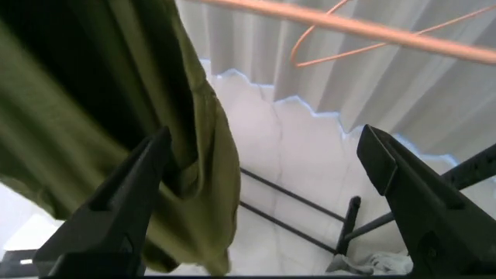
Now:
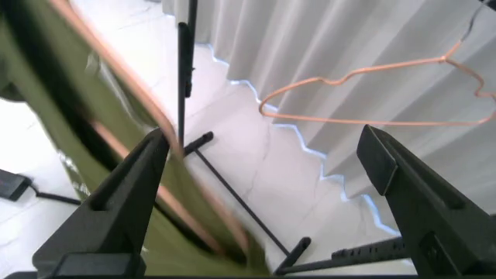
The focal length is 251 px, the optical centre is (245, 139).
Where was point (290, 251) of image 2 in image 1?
[344, 216]
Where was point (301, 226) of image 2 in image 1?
[345, 189]
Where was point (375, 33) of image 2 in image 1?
out of view
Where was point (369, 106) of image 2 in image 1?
[368, 44]
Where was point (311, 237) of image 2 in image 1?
[359, 195]
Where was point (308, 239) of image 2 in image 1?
[358, 198]
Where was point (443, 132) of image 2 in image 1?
[457, 37]
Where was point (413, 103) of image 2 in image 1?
[415, 21]
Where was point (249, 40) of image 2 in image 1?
[221, 28]
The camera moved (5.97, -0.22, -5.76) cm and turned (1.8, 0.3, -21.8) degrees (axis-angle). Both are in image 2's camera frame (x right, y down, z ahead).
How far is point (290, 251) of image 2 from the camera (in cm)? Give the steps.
In image 1: (344, 216)
Lens distortion: small
Without the rotation = (344, 216) rotated by (-1.8, -0.3, 21.8) degrees = (306, 256)
Parallax in x = 306 − 290 = 16 px
Pixels from centre = 306 − 245 = 61 px
Depth = (focal length × move right − pixels from centre × move ahead) ÷ parallax = (251 × 5.97 − 61 × (-5.76)) ÷ 16 = (1498.47 − (-351.36)) ÷ 16 = 1849.83 ÷ 16 = 115.6 cm
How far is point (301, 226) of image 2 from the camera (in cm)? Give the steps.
In image 1: (345, 189)
Lens distortion: small
Without the rotation = (345, 189) rotated by (-1.8, -0.3, 21.8) degrees = (317, 231)
Parallax in x = 317 − 301 = 16 px
Pixels from centre = 317 − 245 = 72 px
Depth = (focal length × move right − pixels from centre × move ahead) ÷ parallax = (251 × 5.97 − 72 × (-5.76)) ÷ 16 = (1498.47 − (-414.72)) ÷ 16 = 1913.19 ÷ 16 = 119.6 cm
